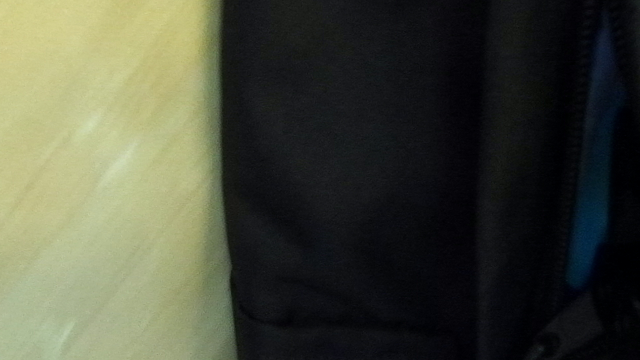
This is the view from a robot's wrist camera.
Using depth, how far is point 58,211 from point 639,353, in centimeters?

roughly 14.4 centimeters

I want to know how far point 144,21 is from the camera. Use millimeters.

Estimated at 177 millimeters.

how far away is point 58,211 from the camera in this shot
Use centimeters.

It's 18.7 centimeters away.

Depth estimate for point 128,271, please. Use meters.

Estimated at 0.210 meters.

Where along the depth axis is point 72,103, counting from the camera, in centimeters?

That's 17.5 centimeters.

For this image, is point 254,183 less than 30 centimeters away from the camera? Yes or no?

yes

